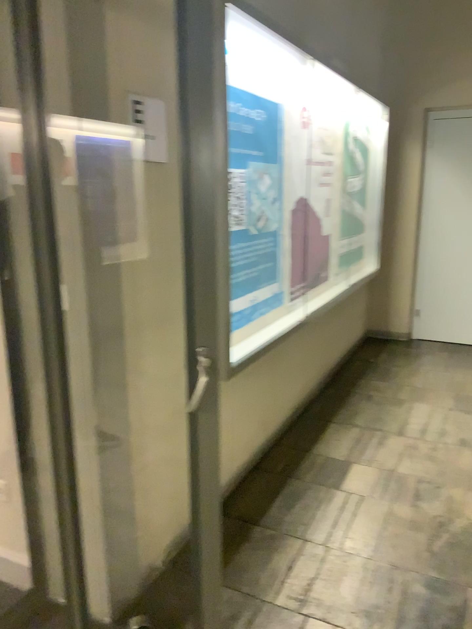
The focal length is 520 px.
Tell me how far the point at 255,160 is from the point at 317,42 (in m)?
1.22

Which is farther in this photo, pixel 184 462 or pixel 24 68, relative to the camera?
pixel 184 462

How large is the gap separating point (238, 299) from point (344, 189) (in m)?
1.79

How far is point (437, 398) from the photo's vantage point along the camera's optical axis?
3.84m

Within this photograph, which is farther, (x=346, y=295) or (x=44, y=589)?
(x=346, y=295)

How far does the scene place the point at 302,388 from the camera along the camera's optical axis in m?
3.49

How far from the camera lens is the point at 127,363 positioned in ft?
5.58

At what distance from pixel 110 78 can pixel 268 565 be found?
1.88 metres

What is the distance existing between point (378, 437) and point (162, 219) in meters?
2.41

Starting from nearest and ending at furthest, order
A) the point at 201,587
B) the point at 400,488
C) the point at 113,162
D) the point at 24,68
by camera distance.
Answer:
1. the point at 24,68
2. the point at 113,162
3. the point at 201,587
4. the point at 400,488

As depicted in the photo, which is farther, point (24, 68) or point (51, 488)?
point (51, 488)

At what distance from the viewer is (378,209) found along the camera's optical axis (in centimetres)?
478

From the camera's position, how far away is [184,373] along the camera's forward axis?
1544mm

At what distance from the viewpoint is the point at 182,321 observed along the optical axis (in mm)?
1584

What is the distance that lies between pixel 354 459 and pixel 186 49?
2406 millimetres

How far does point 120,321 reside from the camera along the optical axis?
167cm

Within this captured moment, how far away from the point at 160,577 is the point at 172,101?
136 centimetres

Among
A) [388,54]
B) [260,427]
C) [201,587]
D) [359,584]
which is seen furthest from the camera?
[388,54]

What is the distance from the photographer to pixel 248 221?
2432 mm

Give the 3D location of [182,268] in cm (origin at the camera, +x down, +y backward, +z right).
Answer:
(-11, -139, -14)

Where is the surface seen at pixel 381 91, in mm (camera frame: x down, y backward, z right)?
(-1950, -4715, 1314)

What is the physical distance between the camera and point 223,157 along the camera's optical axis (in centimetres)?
140

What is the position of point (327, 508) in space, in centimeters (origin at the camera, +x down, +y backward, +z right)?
(97, -252, 44)
